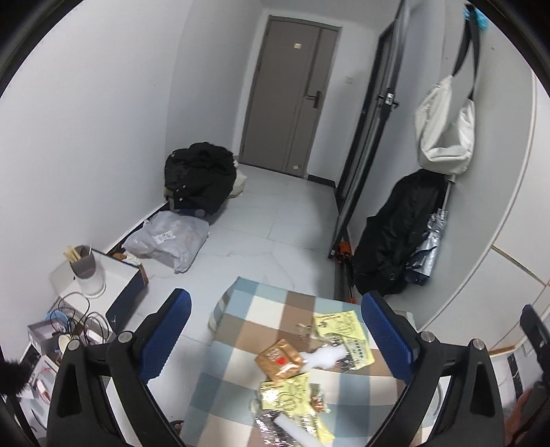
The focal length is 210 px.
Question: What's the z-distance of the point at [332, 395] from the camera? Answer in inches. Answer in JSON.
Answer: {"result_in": 10}

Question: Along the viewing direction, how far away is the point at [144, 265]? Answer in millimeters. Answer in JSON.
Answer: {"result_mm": 888}

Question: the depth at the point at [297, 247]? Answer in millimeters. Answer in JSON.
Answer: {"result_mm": 1295}

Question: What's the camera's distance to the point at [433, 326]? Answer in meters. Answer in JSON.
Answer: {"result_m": 0.43}

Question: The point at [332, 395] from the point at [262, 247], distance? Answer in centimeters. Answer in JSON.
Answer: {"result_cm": 100}

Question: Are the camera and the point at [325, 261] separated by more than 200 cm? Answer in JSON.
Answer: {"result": false}

